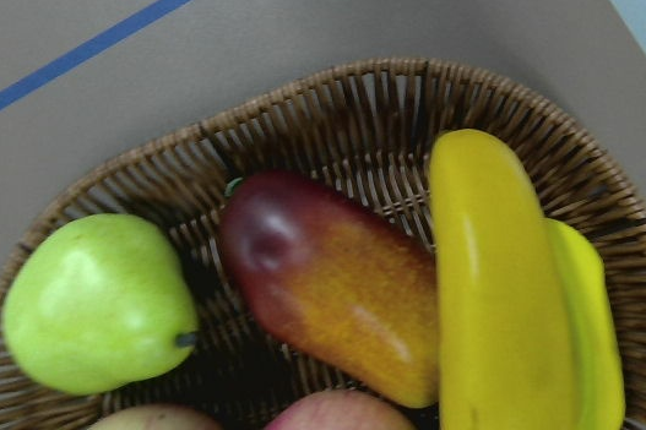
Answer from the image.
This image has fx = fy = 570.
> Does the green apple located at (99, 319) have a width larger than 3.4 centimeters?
yes
